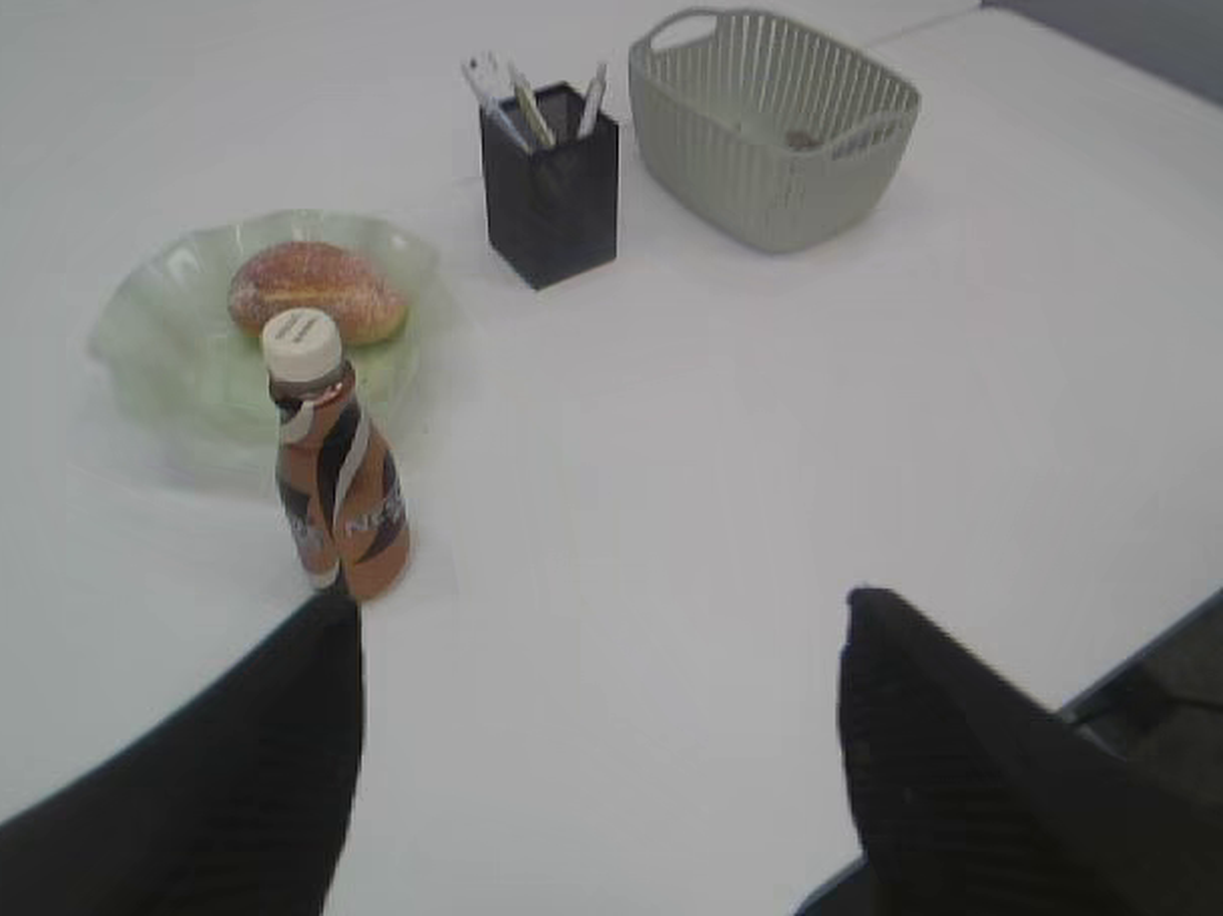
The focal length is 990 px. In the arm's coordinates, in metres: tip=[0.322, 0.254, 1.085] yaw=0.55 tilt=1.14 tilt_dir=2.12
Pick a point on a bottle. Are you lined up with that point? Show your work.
Bottle: at (340, 479)
Going straight down, the gripper lands: below the image
Gap right in the image ≈ -0.116 m
Gap up in the image ≈ 0.232 m
Image right, in the arm's axes = (cos(yaw), sin(yaw)) = (cos(0.55), sin(0.55)) = (0.853, 0.523)
Image up, in the arm's axes = (-sin(yaw), cos(yaw)) = (-0.523, 0.853)
Move = gap right · image right + gap up · image up = -0.116 · (0.853, 0.523) + 0.232 · (-0.523, 0.853) = (-0.220, 0.137) m
Target = tip + move = (0.322, 0.254) + (-0.220, 0.137) = (0.102, 0.391) m
Distance to move = √((-0.220)² + 0.137²) = 0.259 m
Lined up (within 0.02 m)? 0.259 ≥ 0.02, so no
